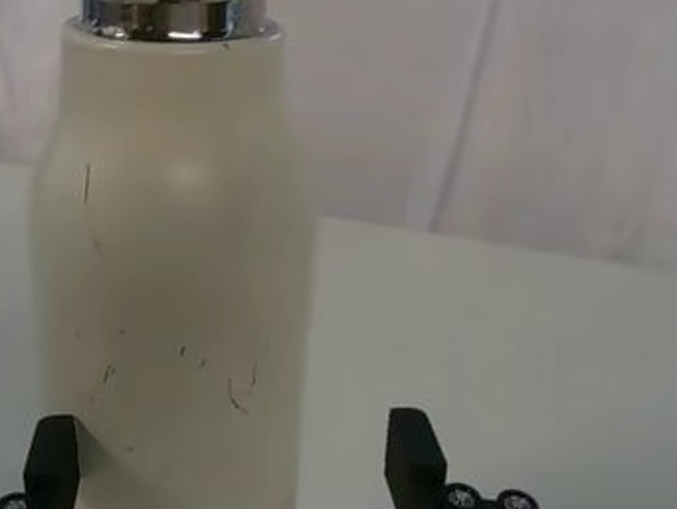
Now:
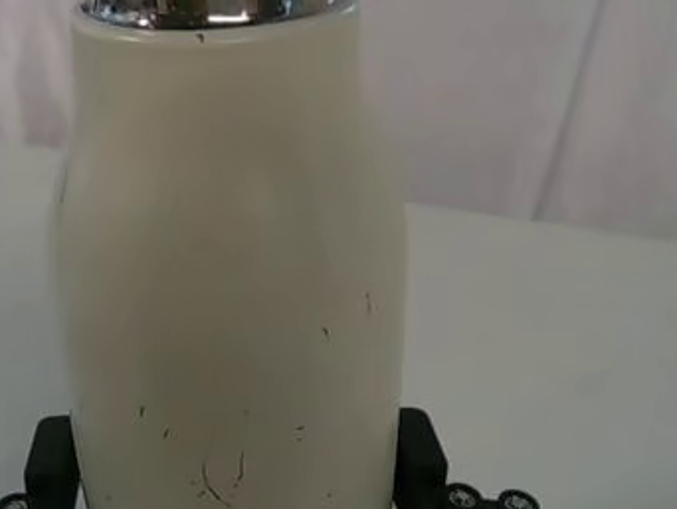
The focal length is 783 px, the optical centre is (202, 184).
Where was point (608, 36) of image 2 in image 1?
[492, 68]
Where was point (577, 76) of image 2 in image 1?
[466, 102]
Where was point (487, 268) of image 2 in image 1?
[383, 272]
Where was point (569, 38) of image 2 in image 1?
[458, 69]
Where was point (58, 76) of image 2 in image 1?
out of view
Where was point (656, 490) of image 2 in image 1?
[506, 453]
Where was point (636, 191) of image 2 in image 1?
[518, 206]
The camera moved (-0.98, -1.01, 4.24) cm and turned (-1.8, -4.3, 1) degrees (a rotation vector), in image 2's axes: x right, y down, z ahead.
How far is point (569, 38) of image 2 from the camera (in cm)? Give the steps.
In image 1: (458, 69)
Lens distortion: small
Without the rotation = (458, 69) rotated by (1.8, 4.3, -1) degrees = (524, 35)
Shift in x = 524 − 569 = -45 px
Pixels from centre = 524 − 202 = 322 px
Depth = (focal length × move right − pixels from centre × move ahead) ÷ shift = (783 × (-0.98) − 322 × 4.24) ÷ (-45) = (-767.34 − 1365.28) ÷ (-45) = -2132.62 ÷ (-45) = 47.4 cm
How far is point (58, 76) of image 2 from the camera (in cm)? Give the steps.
In image 1: out of view, so can't triangulate
Estimated depth ≈ 65.0 cm
